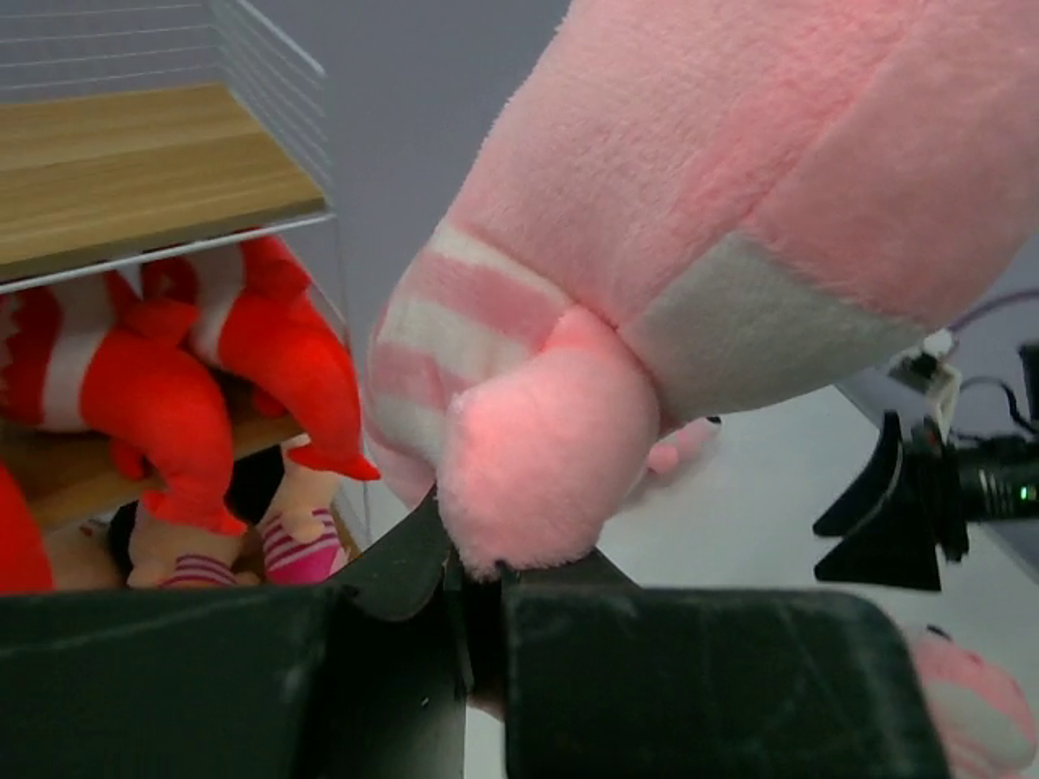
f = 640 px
The camera is separated from the toy @ 731,202 by 8 cm.
Relative to the camera, the small fin @ 164,320 sits at a depth of 37 cm.
